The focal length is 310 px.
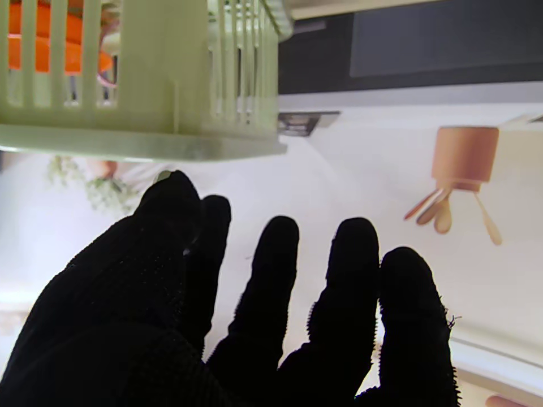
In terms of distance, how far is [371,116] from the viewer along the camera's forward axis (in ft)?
1.753

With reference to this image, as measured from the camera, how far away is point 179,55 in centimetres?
14.5

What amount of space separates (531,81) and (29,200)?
41.26 inches

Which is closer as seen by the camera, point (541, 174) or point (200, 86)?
point (200, 86)

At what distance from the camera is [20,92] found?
0.147 metres

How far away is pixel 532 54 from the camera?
0.427m

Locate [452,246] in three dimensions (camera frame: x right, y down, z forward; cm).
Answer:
(27.1, 6.6, 51.4)

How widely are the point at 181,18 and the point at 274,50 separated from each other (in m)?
0.198

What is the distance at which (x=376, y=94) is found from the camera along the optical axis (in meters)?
0.524

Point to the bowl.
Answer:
(39, 45)

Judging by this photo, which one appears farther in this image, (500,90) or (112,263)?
(500,90)

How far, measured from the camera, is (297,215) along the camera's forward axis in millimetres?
614

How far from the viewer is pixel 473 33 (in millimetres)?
445

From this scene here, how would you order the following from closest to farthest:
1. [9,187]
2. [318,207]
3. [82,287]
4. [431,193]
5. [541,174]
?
[82,287] → [541,174] → [431,193] → [318,207] → [9,187]

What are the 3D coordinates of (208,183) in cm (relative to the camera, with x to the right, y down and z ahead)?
(-14.0, -4.3, 67.4)

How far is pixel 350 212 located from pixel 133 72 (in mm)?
489

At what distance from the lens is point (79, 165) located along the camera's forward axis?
28.52 inches

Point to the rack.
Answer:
[112, 85]

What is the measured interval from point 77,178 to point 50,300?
2.685 ft
